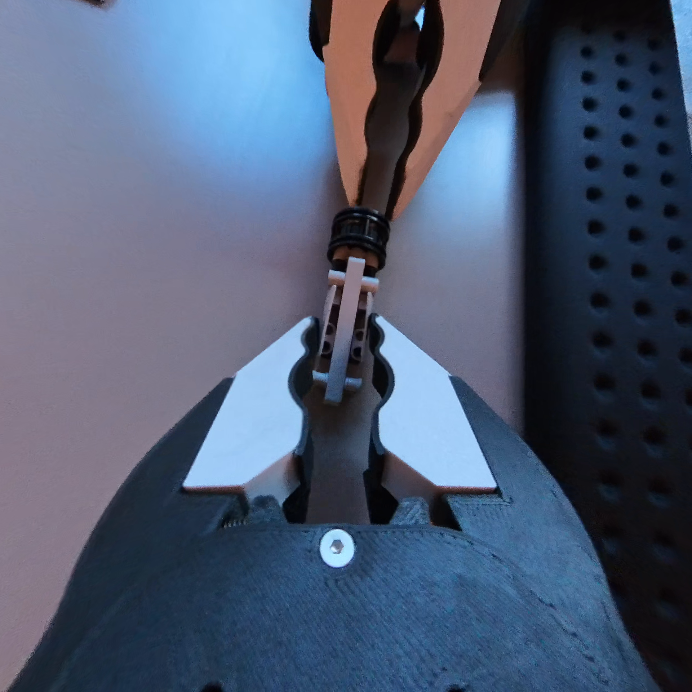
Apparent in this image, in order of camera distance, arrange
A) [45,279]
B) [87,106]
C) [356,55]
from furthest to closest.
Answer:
[87,106] → [45,279] → [356,55]

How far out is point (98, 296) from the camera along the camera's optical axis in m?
0.149

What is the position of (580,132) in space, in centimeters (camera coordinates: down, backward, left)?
(-12.7, -17.3, -14.0)

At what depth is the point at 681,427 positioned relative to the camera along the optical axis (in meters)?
0.139

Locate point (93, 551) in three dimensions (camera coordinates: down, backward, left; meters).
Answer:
(0.038, -0.054, 0.047)

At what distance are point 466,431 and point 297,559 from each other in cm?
5.0

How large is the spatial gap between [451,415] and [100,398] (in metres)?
0.158

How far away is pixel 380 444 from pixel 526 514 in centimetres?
3.3

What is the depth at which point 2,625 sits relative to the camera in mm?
117

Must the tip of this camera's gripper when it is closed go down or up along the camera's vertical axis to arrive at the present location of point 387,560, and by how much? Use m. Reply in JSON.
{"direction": "down", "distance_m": 0.050}

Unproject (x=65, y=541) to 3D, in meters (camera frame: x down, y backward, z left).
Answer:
(0.084, -0.125, 0.121)

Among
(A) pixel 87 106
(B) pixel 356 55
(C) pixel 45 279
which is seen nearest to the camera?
(B) pixel 356 55

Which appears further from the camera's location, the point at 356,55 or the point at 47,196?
the point at 47,196

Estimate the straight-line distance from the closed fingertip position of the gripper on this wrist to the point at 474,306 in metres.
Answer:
0.076

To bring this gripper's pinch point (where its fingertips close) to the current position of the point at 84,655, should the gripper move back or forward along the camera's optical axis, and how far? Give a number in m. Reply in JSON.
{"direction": "back", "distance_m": 0.113}

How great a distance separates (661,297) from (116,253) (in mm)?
290

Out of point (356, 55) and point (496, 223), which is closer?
point (356, 55)

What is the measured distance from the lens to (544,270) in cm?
16.1

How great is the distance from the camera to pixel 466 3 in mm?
113

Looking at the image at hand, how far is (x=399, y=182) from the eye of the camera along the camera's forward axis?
140mm

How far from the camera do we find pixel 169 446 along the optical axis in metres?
0.073

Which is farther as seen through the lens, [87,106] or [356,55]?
[87,106]

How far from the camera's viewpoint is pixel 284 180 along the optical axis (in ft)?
0.568

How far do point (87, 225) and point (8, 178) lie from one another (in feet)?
0.166

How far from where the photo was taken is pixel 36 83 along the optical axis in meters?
0.170

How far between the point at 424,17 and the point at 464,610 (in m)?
0.200

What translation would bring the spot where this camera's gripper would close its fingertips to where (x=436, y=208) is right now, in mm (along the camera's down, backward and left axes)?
(-70, -26, -56)
